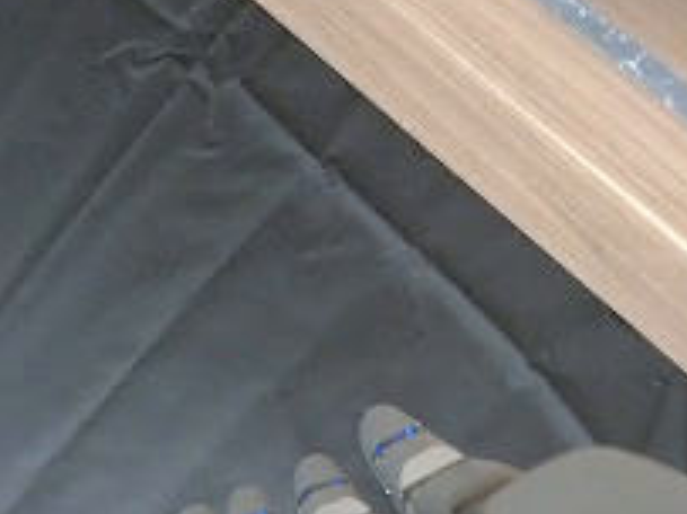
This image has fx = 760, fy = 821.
[request] What distance is the surface at (373, 89) from the camera at?
[reply] 20.7 in
[request] Estimate the distance that separates the surface at (492, 167) and the surface at (644, 387).
[reply] 7.0 in
[request] does the surface at (384, 49) sit further than 10 in away from the lens
Answer yes or no.
[reply] Yes
[request] Looking at this photo, would you say the surface at (492, 167) is nearer to the camera than the surface at (279, 241)? Answer yes or no.
[reply] Yes
[request] How much distance separates the camera from the surface at (143, 444)?
[reply] 21.6 in
